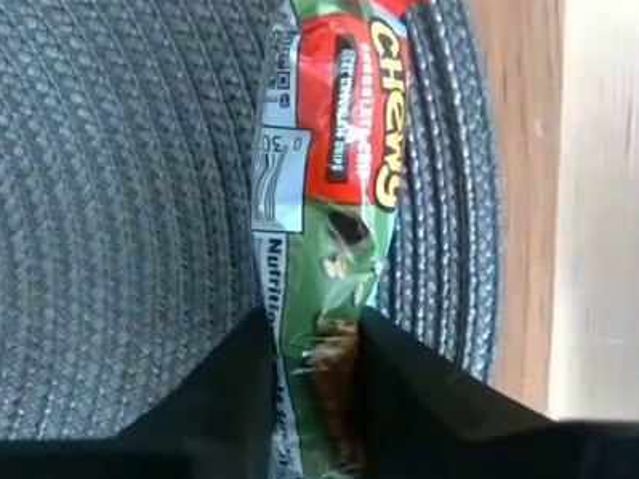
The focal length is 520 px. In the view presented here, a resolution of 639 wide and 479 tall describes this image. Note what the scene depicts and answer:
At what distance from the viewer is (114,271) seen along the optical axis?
0.110m

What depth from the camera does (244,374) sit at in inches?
2.89

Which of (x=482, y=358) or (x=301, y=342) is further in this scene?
(x=482, y=358)

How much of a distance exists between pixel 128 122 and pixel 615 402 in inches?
5.13

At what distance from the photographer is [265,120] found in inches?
3.56

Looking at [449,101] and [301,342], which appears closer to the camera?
[301,342]

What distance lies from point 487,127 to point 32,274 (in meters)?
0.105

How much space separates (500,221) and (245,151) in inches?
2.32

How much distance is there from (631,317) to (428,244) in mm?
54

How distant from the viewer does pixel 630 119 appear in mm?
124

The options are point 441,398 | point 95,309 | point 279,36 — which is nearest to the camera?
point 441,398

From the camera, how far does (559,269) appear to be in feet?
0.413

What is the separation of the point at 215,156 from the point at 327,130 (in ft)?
0.106

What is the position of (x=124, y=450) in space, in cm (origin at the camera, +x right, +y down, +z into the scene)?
(-1.3, 1.4, 3.4)

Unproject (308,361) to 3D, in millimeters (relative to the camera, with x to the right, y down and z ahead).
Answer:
(-2, 21, 91)

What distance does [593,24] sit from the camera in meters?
0.120

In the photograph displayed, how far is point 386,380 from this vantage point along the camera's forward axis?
0.259 ft

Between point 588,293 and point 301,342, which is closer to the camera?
point 301,342

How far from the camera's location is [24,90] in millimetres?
103

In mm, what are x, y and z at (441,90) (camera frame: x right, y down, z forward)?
(25, -32, 113)

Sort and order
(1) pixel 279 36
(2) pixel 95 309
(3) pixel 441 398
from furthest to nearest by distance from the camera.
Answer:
1. (2) pixel 95 309
2. (1) pixel 279 36
3. (3) pixel 441 398

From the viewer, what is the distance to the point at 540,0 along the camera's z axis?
11.8 centimetres
